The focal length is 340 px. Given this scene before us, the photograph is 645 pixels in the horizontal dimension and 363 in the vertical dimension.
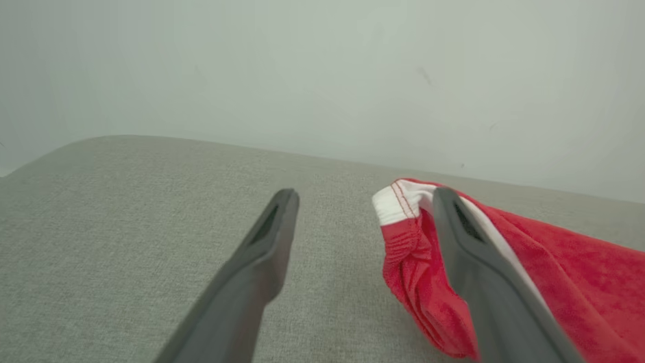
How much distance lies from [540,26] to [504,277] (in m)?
0.60

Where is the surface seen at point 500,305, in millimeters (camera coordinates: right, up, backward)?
(35, -25, -66)

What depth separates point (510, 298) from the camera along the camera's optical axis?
6.5 cm

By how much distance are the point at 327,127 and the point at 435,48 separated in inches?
9.25

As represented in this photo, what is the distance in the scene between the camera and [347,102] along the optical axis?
1.932 feet

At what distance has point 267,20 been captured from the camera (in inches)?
20.52

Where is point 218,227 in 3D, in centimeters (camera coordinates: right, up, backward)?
(-8.2, -3.6, -28.1)

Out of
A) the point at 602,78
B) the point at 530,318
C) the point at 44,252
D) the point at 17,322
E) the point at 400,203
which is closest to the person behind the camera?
the point at 530,318

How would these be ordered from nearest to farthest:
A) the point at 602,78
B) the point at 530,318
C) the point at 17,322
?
the point at 530,318
the point at 17,322
the point at 602,78

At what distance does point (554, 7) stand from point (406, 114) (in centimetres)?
29.9

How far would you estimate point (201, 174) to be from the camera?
34.7 centimetres

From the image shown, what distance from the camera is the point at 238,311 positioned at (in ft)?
0.23

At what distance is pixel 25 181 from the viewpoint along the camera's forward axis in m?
0.32

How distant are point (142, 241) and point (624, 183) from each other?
872mm

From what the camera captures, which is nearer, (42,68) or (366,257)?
(366,257)

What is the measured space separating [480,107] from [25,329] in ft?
2.08

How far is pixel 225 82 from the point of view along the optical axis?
0.58m

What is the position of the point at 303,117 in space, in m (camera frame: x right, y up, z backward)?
(-0.035, 0.117, -0.610)

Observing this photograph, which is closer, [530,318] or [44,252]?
[530,318]

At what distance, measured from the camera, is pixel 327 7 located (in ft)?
1.66

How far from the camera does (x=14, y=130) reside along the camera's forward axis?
653 mm

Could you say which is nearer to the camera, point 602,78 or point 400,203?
point 400,203

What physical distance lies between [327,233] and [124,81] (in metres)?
0.51
